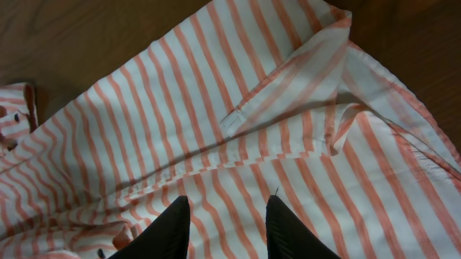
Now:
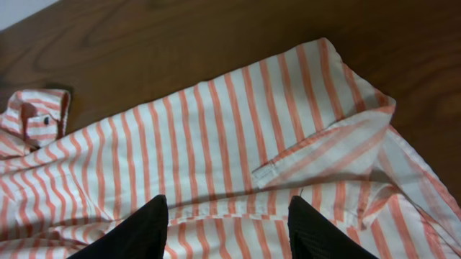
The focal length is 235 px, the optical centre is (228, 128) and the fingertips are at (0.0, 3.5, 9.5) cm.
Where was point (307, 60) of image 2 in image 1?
out of view
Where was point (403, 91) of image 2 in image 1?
[361, 2]
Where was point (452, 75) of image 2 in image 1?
out of view
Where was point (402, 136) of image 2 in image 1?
[364, 50]
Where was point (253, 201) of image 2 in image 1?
[225, 150]
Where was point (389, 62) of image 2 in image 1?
out of view
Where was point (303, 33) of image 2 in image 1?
out of view
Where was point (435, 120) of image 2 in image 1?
[398, 23]
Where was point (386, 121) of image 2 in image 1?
[345, 37]
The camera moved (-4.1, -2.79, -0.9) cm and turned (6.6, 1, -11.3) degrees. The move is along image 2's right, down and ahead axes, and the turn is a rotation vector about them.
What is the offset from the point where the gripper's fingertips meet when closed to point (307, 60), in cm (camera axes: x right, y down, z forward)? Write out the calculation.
In image 1: out of view, so can't triangulate
Estimated depth: about 25.7 cm
Right of the camera = (x - centre x) * depth / focal length = (307 - 228) * 25.7 / 235 = 8.6 cm
Down from the camera = (y - centre y) * depth / focal length = (60 - 128) * 25.7 / 235 = -7.4 cm
Offset = (right, down, depth) - fingertips = (8.6, -7.4, 25.7) - (0.0, 3.5, 9.5) = (8.6, -10.9, 16.2) cm
Between the fingers? no
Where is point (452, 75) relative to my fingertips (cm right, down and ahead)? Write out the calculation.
In image 1: out of view, so can't triangulate
Estimated depth: about 21.8 cm
Right of the camera: about 21.1 cm
Down from the camera: about -4.9 cm
Offset = (right, down, depth) - fingertips = (21.1, -4.9, 21.8) - (0.0, 3.5, 9.5) = (21.1, -8.4, 12.3) cm
Between the fingers? no
